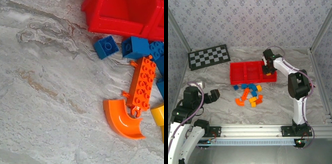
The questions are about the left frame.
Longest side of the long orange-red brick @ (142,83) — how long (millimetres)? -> about 112 mm
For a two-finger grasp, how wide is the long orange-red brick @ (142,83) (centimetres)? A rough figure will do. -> about 4 cm
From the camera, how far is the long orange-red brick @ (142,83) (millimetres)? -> about 345 mm
